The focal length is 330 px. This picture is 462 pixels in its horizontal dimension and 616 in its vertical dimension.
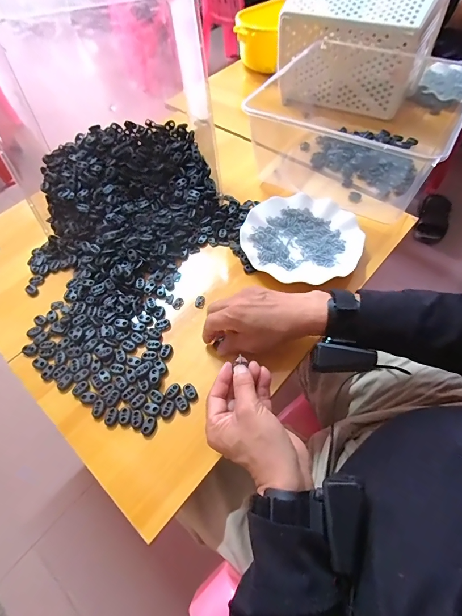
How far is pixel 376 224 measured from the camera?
0.544m

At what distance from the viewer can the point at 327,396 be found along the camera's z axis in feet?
1.750

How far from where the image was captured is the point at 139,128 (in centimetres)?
58.6

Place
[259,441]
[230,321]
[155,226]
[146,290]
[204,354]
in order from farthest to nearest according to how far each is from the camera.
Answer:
[155,226] → [146,290] → [204,354] → [230,321] → [259,441]

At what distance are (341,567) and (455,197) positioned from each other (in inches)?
63.82

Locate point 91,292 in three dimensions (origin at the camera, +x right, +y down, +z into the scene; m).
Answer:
(-0.208, -0.023, 0.493)

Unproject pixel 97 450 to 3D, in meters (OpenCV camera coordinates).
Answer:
(-0.152, 0.163, 0.377)

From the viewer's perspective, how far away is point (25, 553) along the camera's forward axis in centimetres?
71.9

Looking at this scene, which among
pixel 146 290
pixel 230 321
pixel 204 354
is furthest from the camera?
pixel 146 290

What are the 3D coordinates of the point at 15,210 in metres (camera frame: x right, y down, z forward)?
(-0.402, -0.183, 0.617)

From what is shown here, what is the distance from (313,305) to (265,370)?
93 mm

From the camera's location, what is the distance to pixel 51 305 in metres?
0.494

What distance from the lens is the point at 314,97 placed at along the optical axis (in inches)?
29.93

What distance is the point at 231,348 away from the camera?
42.2 cm

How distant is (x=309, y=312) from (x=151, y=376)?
20.8cm

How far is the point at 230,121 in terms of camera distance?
0.769m

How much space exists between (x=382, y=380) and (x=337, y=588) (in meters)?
0.265

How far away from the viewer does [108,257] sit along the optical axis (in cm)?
51.0

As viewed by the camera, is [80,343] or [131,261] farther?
[131,261]

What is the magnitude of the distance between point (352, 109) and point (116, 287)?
655 mm

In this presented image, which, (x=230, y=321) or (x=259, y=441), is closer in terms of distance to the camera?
(x=259, y=441)

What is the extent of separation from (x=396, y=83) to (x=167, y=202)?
1.724 feet
